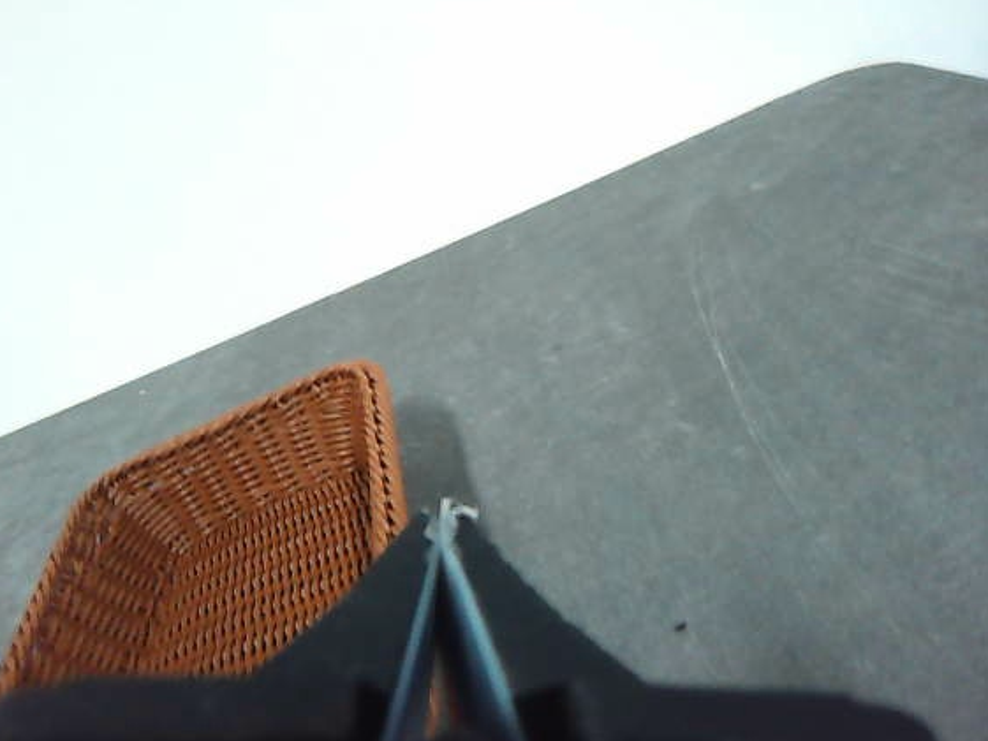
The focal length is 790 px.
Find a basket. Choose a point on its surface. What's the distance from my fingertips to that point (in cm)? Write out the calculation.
Where the fingertips would meet: at (448, 529), depth ≈ 13.4 cm
Basket: at (222, 539), depth ≈ 45.6 cm
Ahead = object depth - fingertip depth = 45.6 - 13.4 = 32.2 cm
Right of the fingertips ≈ -13.0 cm
Down from the fingertips ≈ 6.8 cm
Distance = √(ahead² + right² + down²) = √(32.2² + (-13.0)² + 6.8²) = 35.4 cm
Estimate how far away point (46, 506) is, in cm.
61.4
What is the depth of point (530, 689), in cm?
7.4
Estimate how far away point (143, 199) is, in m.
0.71
